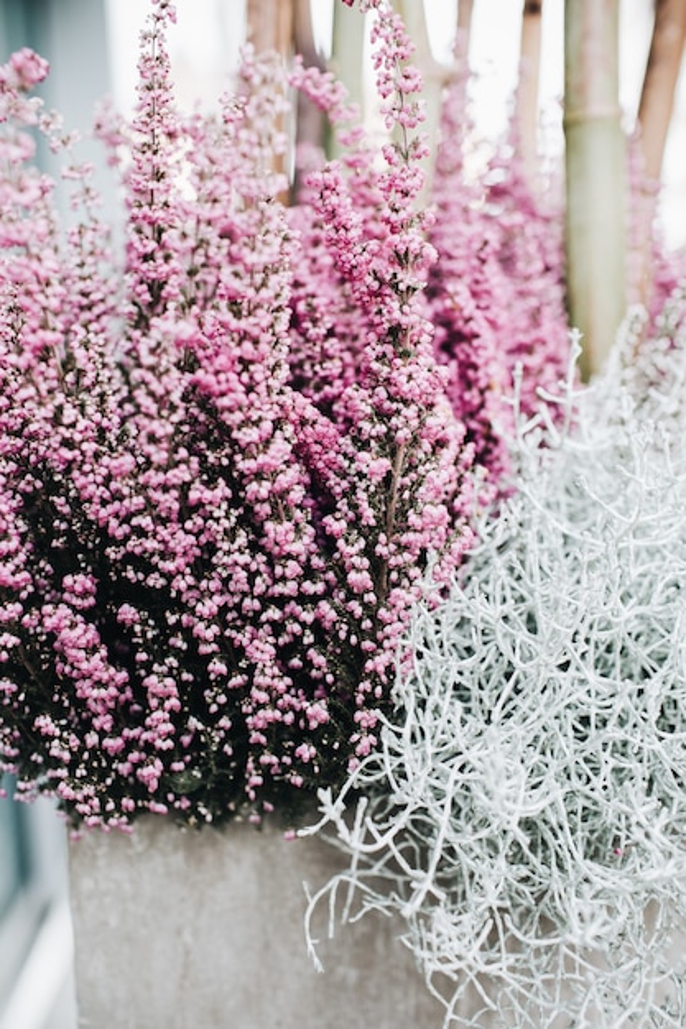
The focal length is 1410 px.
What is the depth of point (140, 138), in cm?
54.5
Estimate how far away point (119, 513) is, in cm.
56.4
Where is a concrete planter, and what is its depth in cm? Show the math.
Location: (227, 939)
Edges: (73, 899), (441, 1008)
Size in pixels = sqrt((441 - 73)^2 + (1008 - 899)^2) = 384 px
True size: about 17.0 cm
Depth = focal length * true size / size in pixels = 1410 * 17.0 / 384 = 62.4 cm
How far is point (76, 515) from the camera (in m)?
0.575
